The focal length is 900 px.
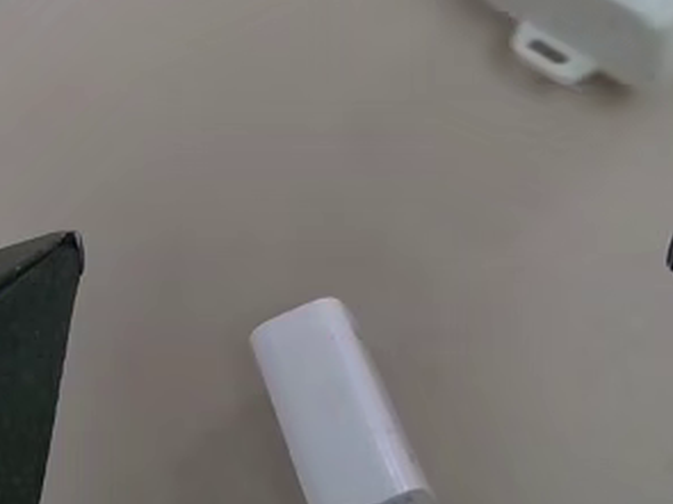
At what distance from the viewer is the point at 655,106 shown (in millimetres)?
214

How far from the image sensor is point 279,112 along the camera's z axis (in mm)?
232

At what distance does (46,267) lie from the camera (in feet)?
0.302

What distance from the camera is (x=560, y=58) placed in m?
0.213

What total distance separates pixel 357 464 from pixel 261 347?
0.030 metres

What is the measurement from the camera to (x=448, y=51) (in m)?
0.228

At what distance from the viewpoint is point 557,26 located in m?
0.204

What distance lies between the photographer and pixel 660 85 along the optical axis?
196 mm

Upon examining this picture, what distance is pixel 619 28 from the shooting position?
19.0cm

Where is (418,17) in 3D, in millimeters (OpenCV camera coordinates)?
(21, -62, 233)

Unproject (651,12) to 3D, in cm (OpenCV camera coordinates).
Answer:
(6.3, -4.8, 18.1)

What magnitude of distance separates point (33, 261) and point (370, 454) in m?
0.093

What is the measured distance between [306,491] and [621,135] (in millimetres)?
110

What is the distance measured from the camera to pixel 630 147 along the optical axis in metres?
0.210

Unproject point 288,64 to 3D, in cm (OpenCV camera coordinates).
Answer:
(-1.3, -5.0, 23.7)
